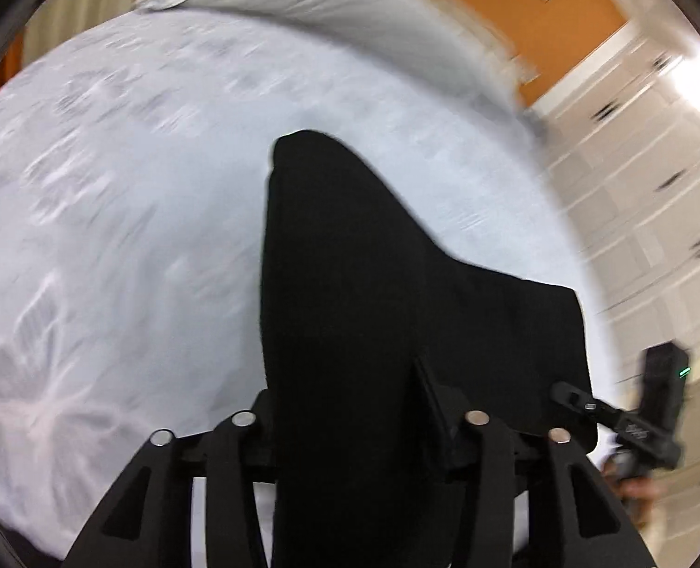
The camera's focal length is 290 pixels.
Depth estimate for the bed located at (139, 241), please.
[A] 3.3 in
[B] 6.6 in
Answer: B
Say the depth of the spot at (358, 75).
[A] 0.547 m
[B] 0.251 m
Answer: A
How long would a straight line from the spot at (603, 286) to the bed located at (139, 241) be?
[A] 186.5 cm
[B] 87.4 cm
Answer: A
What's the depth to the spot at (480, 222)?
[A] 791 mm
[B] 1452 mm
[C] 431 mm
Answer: C
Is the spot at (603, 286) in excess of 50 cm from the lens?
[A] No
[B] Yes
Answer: B
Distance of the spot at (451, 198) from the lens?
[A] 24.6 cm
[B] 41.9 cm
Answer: B
